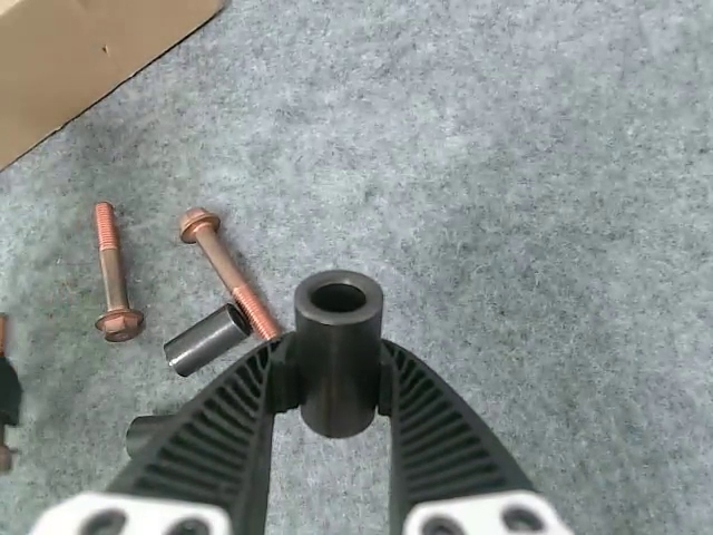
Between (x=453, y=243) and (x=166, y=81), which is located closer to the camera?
(x=453, y=243)

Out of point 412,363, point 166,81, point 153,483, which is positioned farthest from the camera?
point 166,81

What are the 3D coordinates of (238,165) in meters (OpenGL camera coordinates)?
(-0.067, 0.053, -0.261)

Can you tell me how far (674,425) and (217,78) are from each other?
275mm

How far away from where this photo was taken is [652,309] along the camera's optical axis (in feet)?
0.681

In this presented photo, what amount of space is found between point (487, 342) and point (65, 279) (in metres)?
0.213

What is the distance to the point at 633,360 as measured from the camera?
0.667 feet

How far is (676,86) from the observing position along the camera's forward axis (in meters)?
0.232

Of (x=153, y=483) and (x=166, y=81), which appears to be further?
(x=166, y=81)

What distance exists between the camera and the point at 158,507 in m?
0.074

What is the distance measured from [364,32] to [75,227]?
0.610ft

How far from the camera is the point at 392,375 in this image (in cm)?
11.6

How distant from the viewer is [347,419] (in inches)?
4.85

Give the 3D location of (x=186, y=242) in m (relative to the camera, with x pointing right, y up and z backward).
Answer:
(-0.088, 0.012, -0.245)

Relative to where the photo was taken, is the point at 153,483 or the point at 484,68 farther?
the point at 484,68

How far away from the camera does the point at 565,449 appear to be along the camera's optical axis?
19.9 cm

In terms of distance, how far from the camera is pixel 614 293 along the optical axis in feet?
0.695

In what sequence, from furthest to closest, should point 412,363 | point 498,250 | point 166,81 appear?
point 166,81
point 498,250
point 412,363

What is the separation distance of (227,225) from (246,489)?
0.613 ft

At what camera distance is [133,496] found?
0.250ft

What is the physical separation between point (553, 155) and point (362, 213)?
92mm

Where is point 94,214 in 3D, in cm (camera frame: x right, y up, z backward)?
(-14.5, 2.8, -26.8)

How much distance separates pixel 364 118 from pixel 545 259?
0.369 ft
